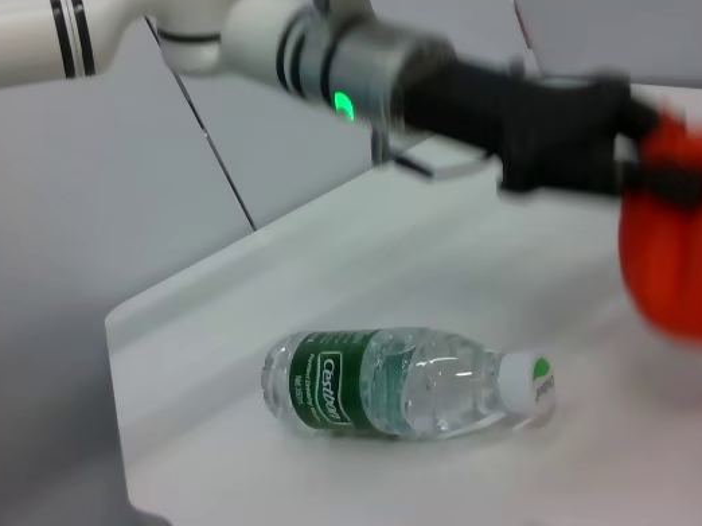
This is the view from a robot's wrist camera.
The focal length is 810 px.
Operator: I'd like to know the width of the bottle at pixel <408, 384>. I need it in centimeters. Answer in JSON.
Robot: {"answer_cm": 6.0}
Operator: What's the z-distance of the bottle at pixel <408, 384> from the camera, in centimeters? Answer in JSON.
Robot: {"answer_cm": 44.5}
